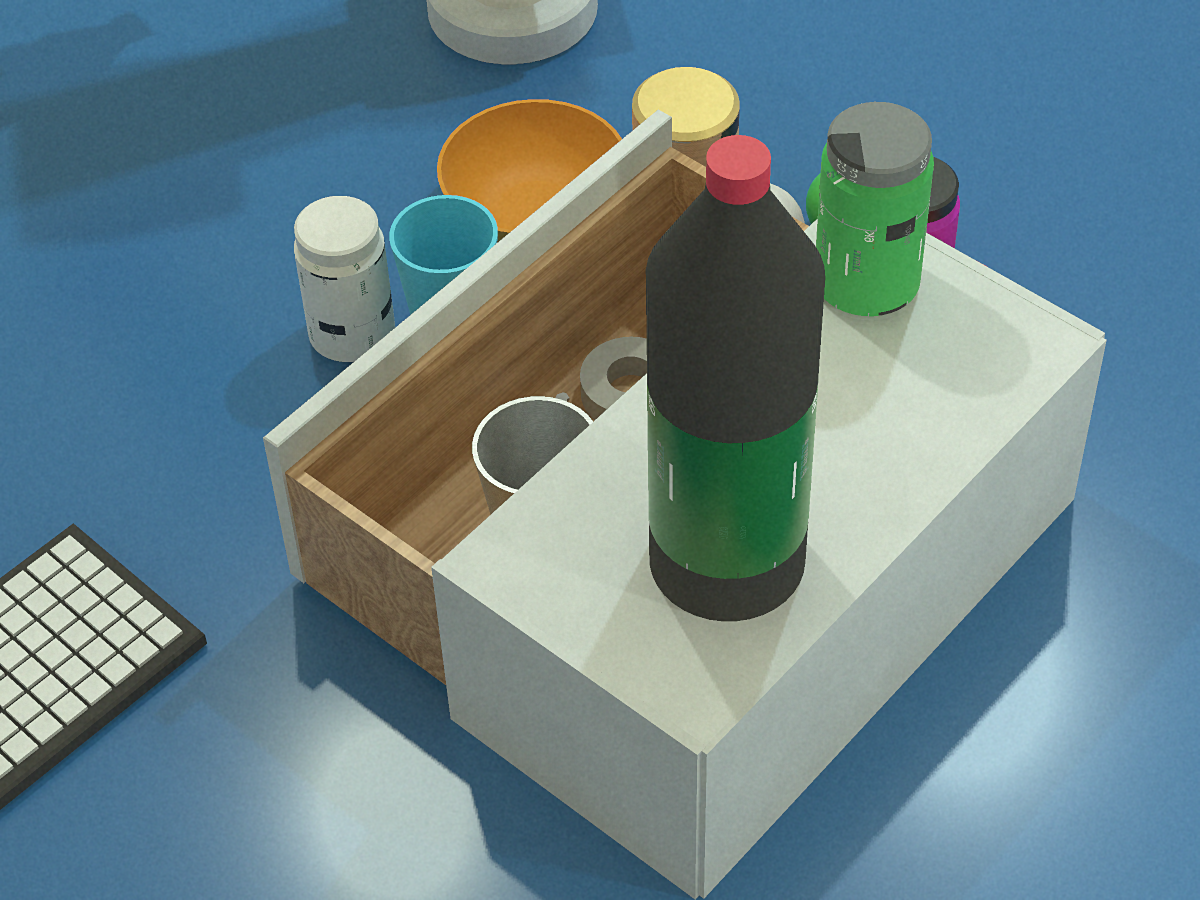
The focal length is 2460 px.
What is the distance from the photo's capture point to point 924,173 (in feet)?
4.663

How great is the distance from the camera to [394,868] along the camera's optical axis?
4.727 ft

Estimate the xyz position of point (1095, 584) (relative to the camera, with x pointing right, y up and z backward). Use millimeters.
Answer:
(314, -85, -1558)

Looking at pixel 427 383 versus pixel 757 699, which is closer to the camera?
pixel 757 699

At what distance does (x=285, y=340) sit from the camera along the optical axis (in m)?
1.705

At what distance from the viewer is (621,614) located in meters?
1.361

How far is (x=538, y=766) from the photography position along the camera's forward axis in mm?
1458

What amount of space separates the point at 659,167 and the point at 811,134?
22.7 centimetres

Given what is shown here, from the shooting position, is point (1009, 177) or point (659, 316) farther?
point (1009, 177)

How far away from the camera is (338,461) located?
4.931 ft

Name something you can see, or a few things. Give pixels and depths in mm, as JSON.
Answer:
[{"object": "bottle", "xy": [732, 392], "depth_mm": 1206}]

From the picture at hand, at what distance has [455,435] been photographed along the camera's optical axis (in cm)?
160.1

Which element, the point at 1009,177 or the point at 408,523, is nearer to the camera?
the point at 408,523

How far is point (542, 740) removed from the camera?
143.0 centimetres

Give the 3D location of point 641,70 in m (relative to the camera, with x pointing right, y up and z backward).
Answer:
(0.032, 0.289, -1.872)

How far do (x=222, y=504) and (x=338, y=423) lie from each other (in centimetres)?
15.7

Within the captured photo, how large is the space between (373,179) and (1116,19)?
0.587 metres

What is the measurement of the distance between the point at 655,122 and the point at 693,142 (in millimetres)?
55
